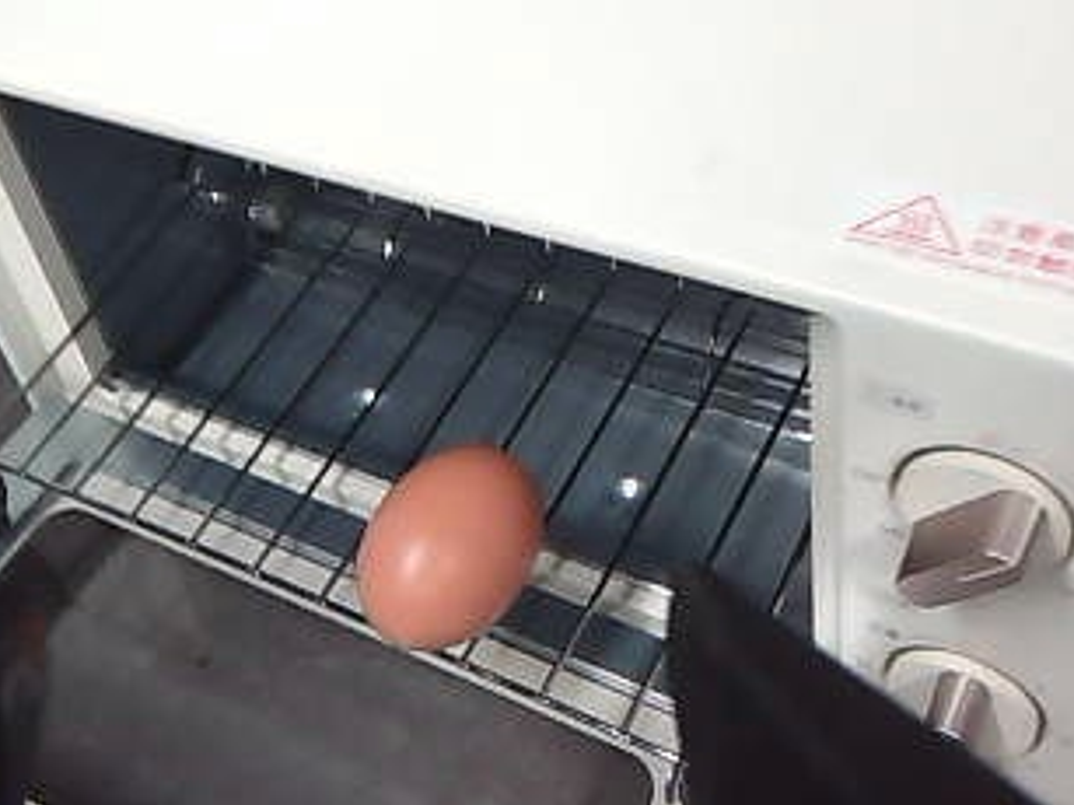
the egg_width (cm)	5.9
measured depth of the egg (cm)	41.9
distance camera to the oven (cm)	34.4
